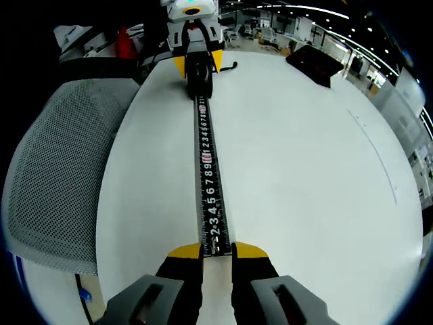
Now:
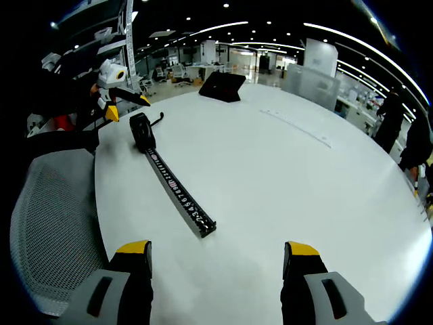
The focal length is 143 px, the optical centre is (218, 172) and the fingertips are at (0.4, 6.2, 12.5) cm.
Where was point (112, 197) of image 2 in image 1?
[133, 142]
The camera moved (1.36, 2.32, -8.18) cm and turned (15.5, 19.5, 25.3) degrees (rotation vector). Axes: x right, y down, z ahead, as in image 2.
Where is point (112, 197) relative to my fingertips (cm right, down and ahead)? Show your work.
Match in image 1: (133, 142)
Lens distortion: too large to triangulate
Depth by eye ≈ 21.4 cm
Right of the camera ≈ -19.9 cm
Down from the camera ≈ 4.7 cm
Offset = (right, down, depth) − fingertips = (-19.9, 4.7, 21.4) − (0.4, 6.2, 12.5) = (-20.3, -1.5, 8.9) cm
If I closed now, would that point be between the fingertips? no
